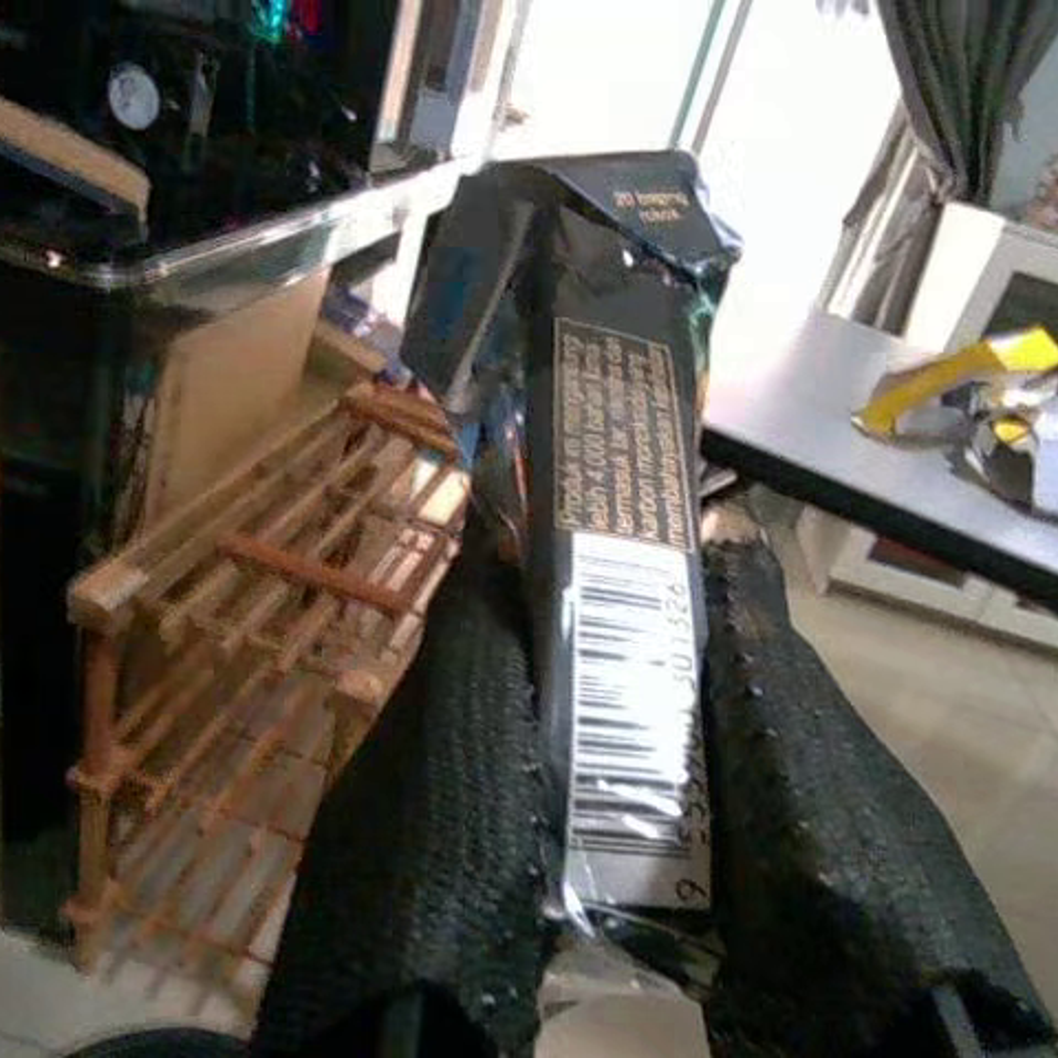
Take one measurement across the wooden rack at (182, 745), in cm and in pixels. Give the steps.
True span ≈ 63.6 cm
Endpoints: (79, 962), (351, 391)
Apparent span = √((351 − 79)² + (962 − 391)²) = 632 px
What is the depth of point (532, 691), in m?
0.07
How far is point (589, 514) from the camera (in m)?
0.08
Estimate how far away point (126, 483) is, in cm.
68.6
